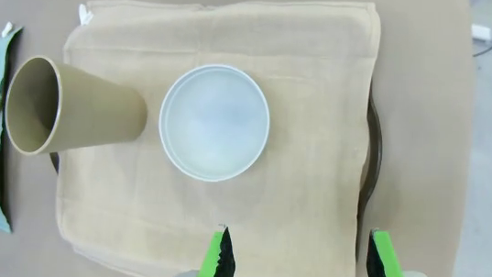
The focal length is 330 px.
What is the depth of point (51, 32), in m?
0.453
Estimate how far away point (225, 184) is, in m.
0.385
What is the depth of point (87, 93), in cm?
26.9
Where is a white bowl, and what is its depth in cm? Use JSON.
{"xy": [215, 122], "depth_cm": 35.7}
